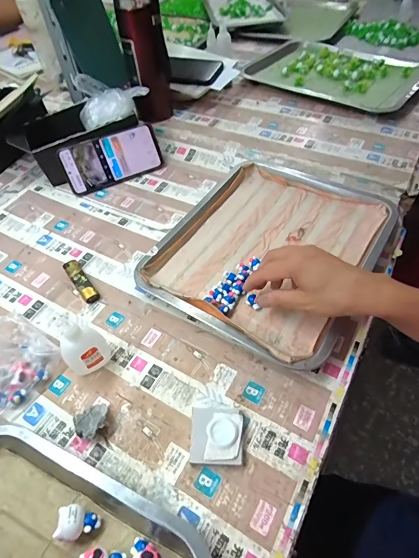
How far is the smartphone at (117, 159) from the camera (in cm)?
60.5
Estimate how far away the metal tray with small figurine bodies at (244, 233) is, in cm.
48.9
